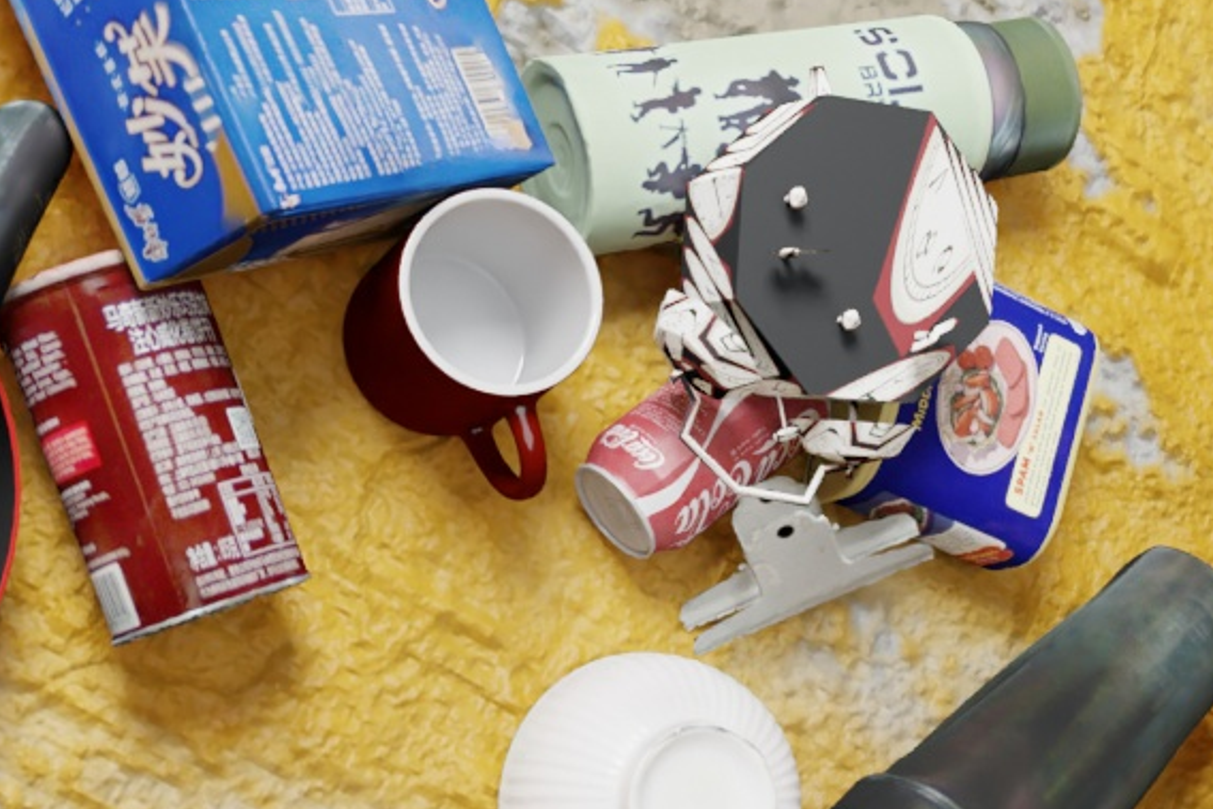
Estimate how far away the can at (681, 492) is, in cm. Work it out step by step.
Opposite edges: (615, 548), (797, 400)
True size across the view ≈ 9.1 cm
Size in the image = √((797 − 615)² + (548 − 400)²) = 235 px
Focal length ≈ 1960 px
Depth = focal length × true size ÷ size in the image = 1960 × 9.1 ÷ 235 = 75.9 cm
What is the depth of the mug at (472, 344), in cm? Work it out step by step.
Opposite edges: (559, 213), (415, 432)
True size across the view ≈ 9.5 cm
Size in the image = √((559 − 415)² + (432 − 213)²) = 262 px
Depth = focal length × true size ÷ size in the image = 1960 × 9.5 ÷ 262 = 71.1 cm
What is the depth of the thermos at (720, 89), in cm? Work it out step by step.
Opposite edges: (521, 188), (1079, 124)
True size across the view ≈ 22.5 cm
Size in the image = √((1079 − 521)² + (188 − 124)²) = 562 px
Depth = focal length × true size ÷ size in the image = 1960 × 22.5 ÷ 562 = 78.5 cm
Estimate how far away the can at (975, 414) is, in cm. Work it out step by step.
Opposite edges: (1085, 328), (929, 542)
True size across the view ≈ 11.0 cm
Size in the image = √((1085 − 929)² + (542 − 328)²) = 265 px
Depth = focal length × true size ÷ size in the image = 1960 × 11.0 ÷ 265 = 81.4 cm
